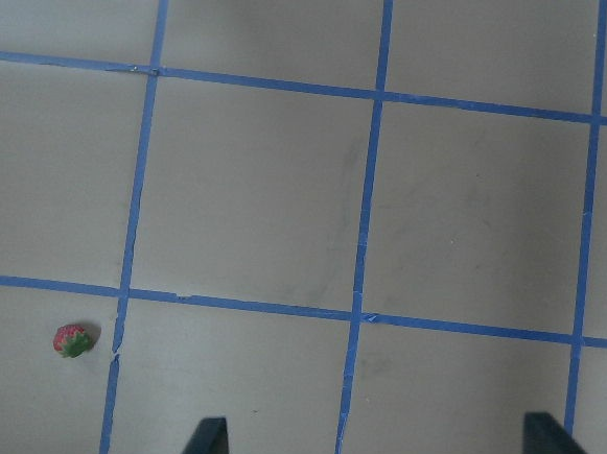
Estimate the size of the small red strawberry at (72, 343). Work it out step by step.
Actual size ~ 3.1 cm
Endpoints: (63, 326), (78, 354)
Size in pixels = sqrt((78 - 63)**2 + (354 - 326)**2) = 32 px
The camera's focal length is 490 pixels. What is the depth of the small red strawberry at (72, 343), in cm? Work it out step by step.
Distance from the camera = focal length * actual size / size in pixels = 490 * 3.1 / 32 = 47.5 cm
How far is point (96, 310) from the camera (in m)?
0.50
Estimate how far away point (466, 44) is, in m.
0.52
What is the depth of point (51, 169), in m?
0.51
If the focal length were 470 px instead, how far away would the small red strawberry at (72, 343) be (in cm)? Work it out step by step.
Distance from the camera = focal length * actual size / size in pixels = 470 * 3.1 / 32 = 45.5 cm
